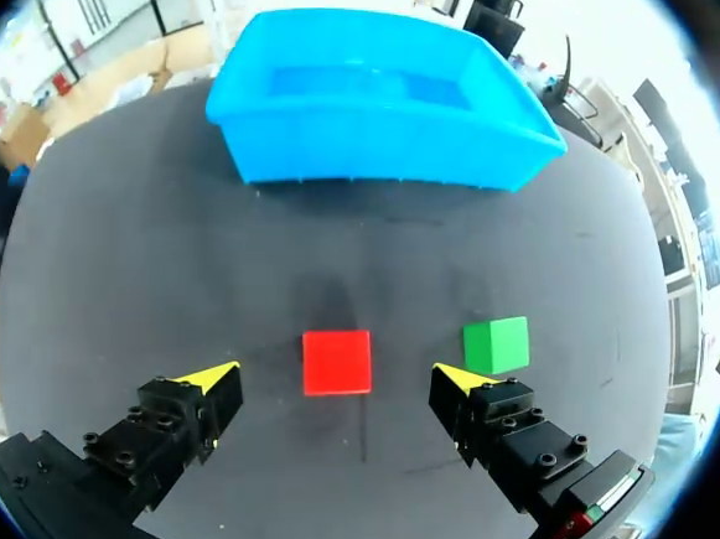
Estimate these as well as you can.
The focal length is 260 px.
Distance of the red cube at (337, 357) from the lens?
Approximately 113mm.
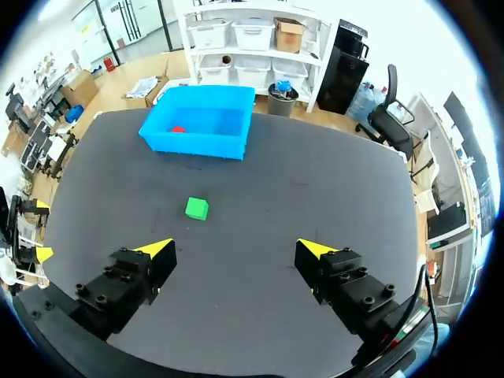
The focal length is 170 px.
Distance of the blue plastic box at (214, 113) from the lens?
Approximately 392mm.
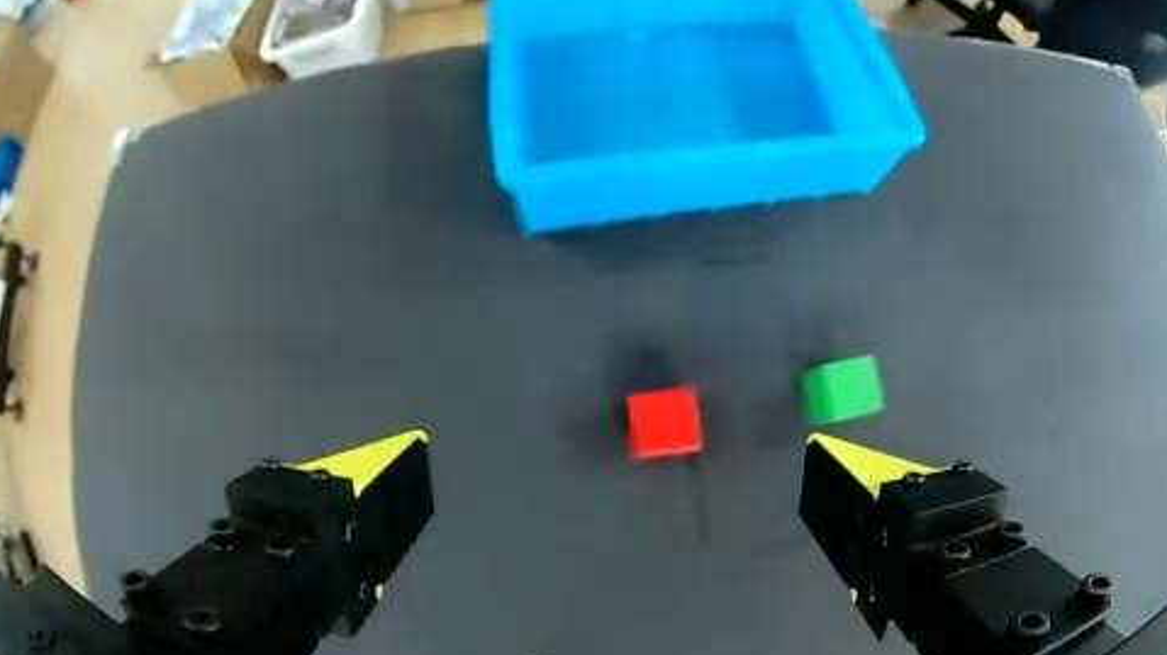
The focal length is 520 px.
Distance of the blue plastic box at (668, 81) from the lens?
Approximately 333mm.
